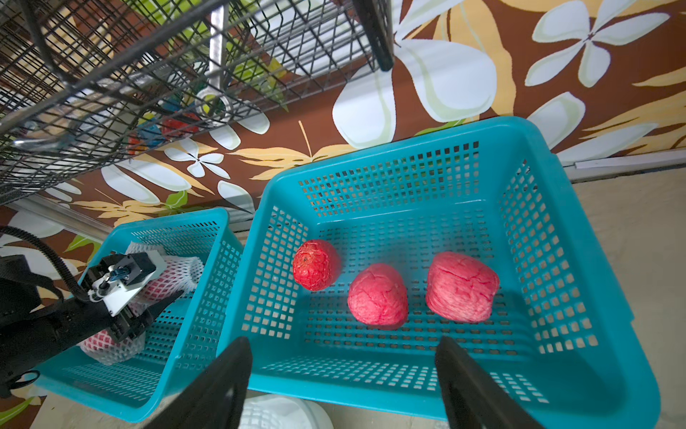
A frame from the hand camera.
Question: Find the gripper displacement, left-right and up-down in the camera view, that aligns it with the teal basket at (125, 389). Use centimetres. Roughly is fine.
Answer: left 29 centimeters / down 25 centimeters

